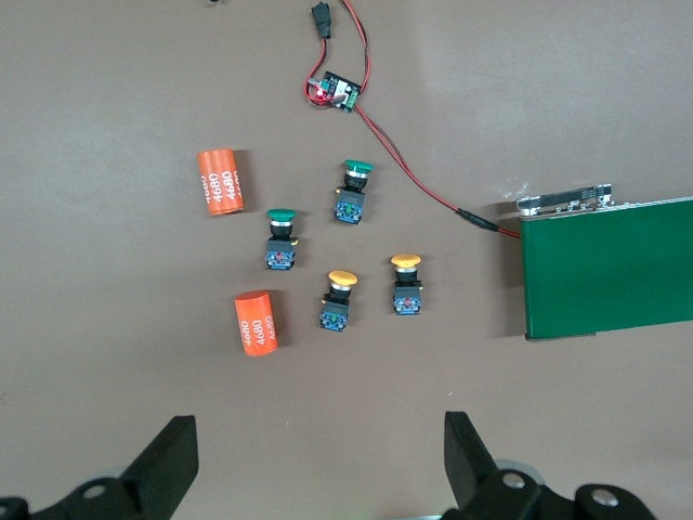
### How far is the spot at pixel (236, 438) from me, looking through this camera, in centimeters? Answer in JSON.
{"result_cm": 64.7}

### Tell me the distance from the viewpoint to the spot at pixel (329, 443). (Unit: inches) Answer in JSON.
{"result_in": 25.3}

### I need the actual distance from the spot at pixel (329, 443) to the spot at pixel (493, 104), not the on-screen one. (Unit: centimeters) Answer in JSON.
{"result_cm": 53.5}

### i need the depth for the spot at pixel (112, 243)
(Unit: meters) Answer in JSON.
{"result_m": 0.590}

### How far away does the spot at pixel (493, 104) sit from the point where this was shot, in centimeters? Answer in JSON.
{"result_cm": 52.9}

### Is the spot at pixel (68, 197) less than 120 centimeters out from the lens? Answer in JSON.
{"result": true}

